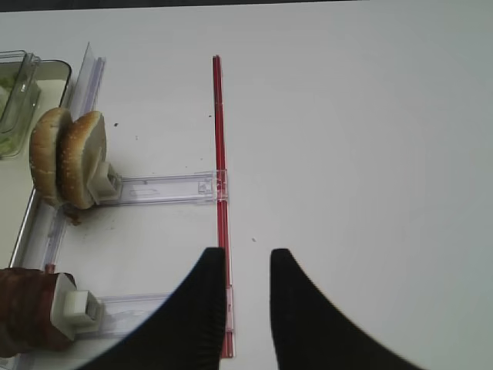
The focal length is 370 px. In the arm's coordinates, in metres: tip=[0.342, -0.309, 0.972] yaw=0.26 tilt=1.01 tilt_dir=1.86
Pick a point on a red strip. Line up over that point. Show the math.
Red strip: at (223, 235)
Spot straight below the gripper: (255, 359)
Offset right in the picture ≈ -0.027 m
Offset up in the picture ≈ 0.096 m
Picture right, in the arm's axes = (cos(yaw), sin(yaw)) = (cos(0.26), sin(0.26)) = (0.966, 0.257)
Picture up, in the arm's axes = (-sin(yaw), cos(yaw)) = (-0.257, 0.966)
Move = offset right × picture right + offset up × picture up = -0.027 × (0.966, 0.257) + 0.096 × (-0.257, 0.966) = (-0.051, 0.086) m
Target = tip + move = (0.342, -0.309) + (-0.051, 0.086) = (0.291, -0.223) m
Distance to move = √((-0.051)² + 0.086²) = 0.100 m
Lined up before moving (within 0.02 m)? 0.100 ≥ 0.02, so no
